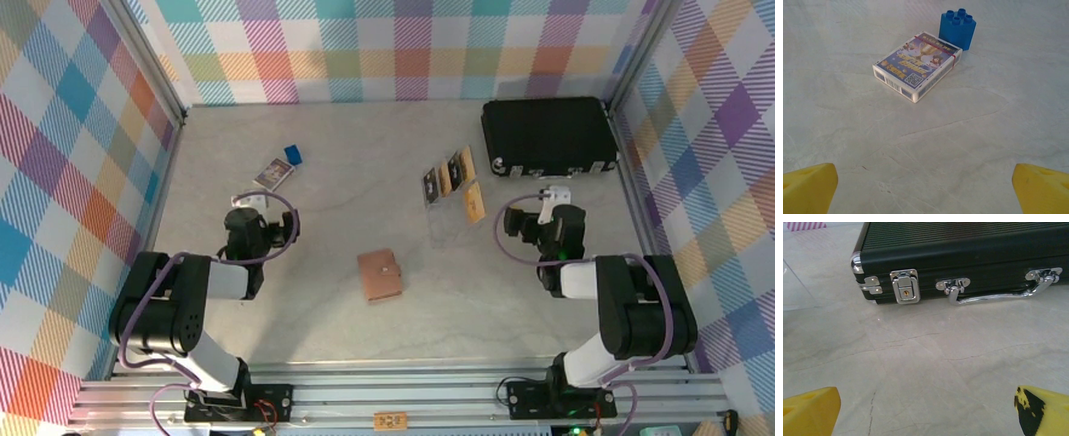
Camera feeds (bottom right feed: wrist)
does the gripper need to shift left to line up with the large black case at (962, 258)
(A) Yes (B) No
(B)
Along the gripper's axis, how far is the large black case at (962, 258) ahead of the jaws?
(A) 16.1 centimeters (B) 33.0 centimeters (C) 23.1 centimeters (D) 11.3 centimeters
(D)
